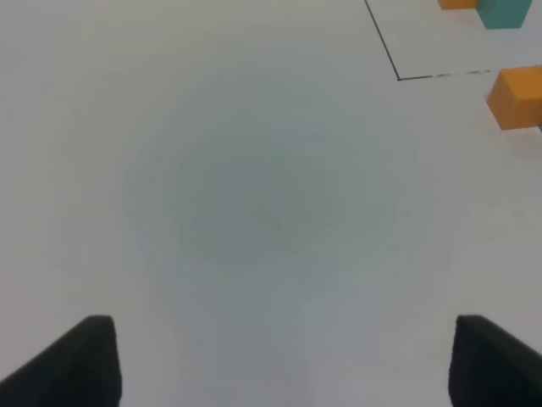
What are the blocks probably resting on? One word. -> Table
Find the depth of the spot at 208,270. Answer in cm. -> 39.6
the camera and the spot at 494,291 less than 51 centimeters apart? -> yes
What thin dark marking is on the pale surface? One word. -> Line
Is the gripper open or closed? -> It's open
